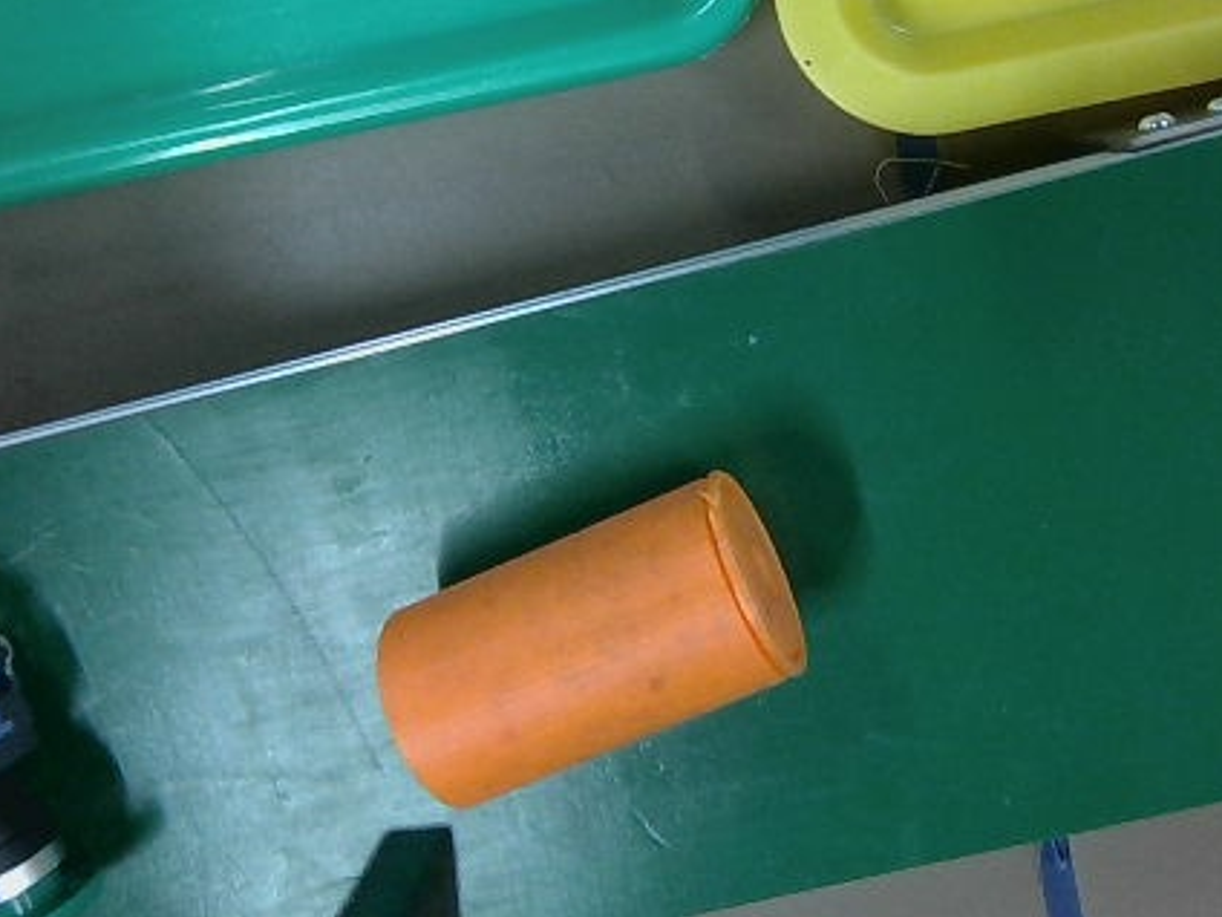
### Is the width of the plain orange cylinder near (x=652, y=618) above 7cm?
No.

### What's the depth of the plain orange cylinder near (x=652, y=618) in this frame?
0.266m.

